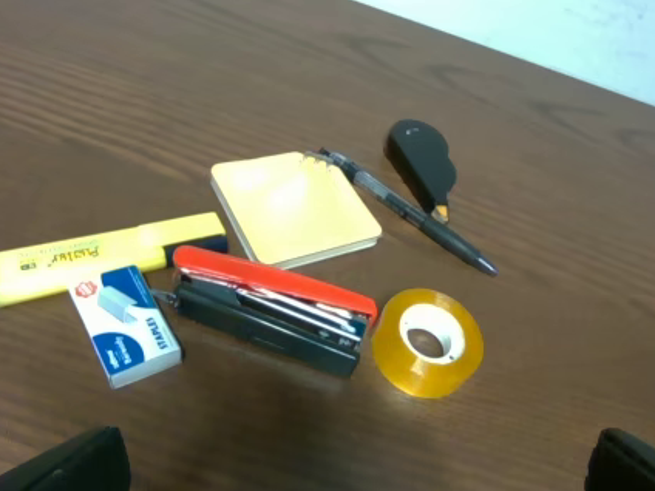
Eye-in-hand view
Q1. If I drag the yellow highlighter @ column 19, row 275 straight away from the yellow spiral-bound notebook @ column 300, row 216, which way does it move in the image, right or left?
A1. left

Q2. A person stands across from the camera looking straight at it. To that person, is the tape roll @ column 420, row 309 on the right or left side of the yellow highlighter @ column 19, row 275?
A2. left

Q3. In a coordinate system for this image where y increases upward, would the tape roll @ column 420, row 309 get a higher y value than the yellow spiral-bound notebook @ column 300, row 216?
A3. no

Q4. In a photo editor, should I drag the tape roll @ column 420, row 309 left or right to bring it horizontally closer to the yellow spiral-bound notebook @ column 300, row 216?
A4. left

Q5. To tow the pen @ column 441, row 235 over to the red-and-black stapler @ column 305, row 317, which way should the robot drag it, left or right?
A5. left

Q6. If you guide a person facing the camera toward the pen @ column 441, row 235 by clock directions, with 12 straight ahead, is it closer to 3 o'clock or 9 o'clock?
A6. 9 o'clock

